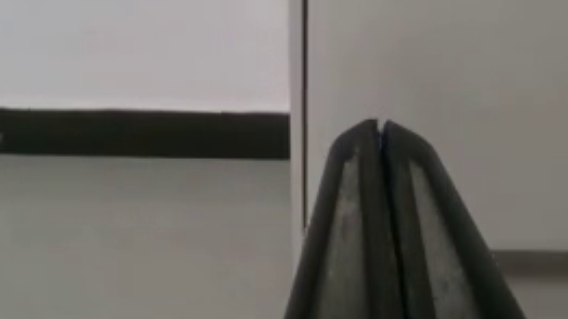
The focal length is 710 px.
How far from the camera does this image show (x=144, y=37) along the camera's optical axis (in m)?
0.737

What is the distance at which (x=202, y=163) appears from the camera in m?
0.823

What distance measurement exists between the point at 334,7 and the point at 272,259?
359mm

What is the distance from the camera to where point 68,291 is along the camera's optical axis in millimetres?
703

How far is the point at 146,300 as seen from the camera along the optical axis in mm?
694

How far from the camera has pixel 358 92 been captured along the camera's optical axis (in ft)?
1.522

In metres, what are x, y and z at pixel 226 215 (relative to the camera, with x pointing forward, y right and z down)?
(0.765, -0.060, 0.060)

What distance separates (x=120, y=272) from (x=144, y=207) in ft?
0.282

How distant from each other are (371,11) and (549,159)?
18.3 centimetres

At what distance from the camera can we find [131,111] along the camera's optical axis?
79.3 centimetres

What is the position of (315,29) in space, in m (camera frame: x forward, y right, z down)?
(0.432, 0.019, -0.078)

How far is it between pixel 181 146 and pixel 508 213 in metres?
0.400

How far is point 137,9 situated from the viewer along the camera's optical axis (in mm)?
717

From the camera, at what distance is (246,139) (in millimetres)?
807

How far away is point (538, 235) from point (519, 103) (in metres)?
0.142

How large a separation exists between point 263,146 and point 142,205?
0.148 meters

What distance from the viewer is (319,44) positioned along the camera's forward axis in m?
0.439

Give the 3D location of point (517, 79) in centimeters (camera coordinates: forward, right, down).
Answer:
(45.9, 15.1, -5.2)
